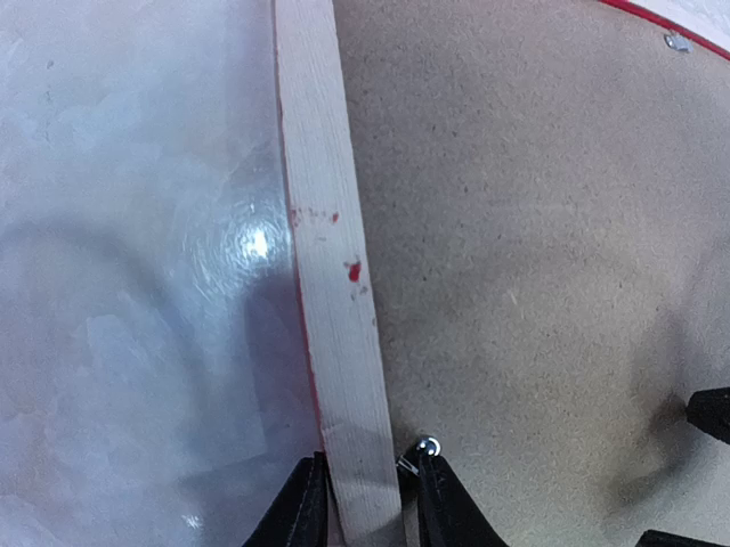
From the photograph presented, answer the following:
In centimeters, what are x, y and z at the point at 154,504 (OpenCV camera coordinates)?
(-6.0, 6.5, 9.0)

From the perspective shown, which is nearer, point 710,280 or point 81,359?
point 81,359

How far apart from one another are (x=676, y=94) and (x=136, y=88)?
209 mm

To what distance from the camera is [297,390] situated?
10.0cm

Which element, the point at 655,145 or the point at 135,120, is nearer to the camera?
the point at 135,120

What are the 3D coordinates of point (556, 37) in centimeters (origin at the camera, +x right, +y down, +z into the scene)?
(6.7, -8.4, 11.5)

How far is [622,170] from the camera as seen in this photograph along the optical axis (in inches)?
4.58

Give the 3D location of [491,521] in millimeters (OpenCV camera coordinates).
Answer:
(37, 74, 101)

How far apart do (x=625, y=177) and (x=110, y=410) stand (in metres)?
0.176

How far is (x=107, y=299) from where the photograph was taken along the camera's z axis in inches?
3.61

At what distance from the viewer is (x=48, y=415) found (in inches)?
3.35

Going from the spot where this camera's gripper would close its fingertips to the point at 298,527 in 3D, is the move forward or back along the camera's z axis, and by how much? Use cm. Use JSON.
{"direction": "back", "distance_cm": 3.1}

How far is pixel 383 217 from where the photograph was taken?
3.90 inches

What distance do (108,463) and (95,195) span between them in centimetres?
7.5

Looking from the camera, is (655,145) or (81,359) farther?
(655,145)

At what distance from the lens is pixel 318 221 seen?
0.085 m

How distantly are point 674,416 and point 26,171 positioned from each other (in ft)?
0.783

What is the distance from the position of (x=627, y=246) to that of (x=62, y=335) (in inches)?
6.88

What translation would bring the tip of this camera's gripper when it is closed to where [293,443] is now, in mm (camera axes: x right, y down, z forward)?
(-20, -6, 4)

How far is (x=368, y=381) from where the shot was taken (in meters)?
0.085

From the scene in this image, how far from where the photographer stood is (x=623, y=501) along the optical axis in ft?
0.365

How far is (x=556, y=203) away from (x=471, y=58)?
0.165 feet

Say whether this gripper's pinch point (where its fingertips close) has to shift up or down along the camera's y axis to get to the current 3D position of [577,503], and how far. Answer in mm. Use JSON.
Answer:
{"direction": "down", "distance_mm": 26}

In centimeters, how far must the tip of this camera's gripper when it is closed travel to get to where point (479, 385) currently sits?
3.7

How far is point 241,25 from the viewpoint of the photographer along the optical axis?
10.2 centimetres
